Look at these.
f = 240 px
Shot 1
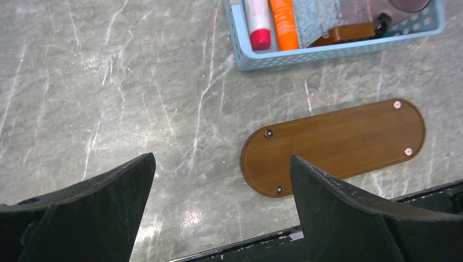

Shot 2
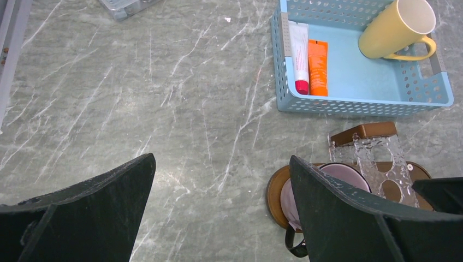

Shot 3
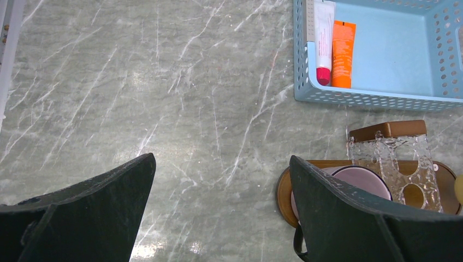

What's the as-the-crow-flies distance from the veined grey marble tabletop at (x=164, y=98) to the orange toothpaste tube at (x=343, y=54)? About 29.3 centimeters
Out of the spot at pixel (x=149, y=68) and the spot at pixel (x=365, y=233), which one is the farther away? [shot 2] The spot at pixel (x=149, y=68)
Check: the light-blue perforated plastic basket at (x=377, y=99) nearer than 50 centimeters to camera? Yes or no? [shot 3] Yes
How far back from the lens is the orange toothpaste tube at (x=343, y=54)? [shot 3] About 37.9 centimeters
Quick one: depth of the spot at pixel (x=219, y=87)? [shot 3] About 36.6 centimeters
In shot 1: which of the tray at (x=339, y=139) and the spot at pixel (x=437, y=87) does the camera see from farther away The spot at pixel (x=437, y=87)
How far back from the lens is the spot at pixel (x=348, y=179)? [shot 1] About 37.5 centimeters
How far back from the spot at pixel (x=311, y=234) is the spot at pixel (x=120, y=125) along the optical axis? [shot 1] About 20.4 centimeters
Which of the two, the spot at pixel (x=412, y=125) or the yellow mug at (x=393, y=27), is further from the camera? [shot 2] The spot at pixel (x=412, y=125)
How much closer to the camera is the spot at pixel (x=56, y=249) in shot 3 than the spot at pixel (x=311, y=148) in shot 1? 27.0 centimeters
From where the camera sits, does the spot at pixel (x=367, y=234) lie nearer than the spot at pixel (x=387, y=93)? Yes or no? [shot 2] Yes
